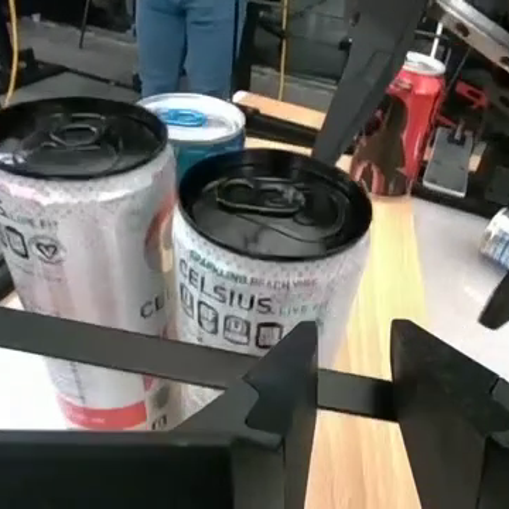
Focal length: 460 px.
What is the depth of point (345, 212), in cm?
12.2
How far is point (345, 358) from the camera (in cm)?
28.5
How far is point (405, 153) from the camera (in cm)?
40.1
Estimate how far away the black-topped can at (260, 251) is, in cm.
11.8
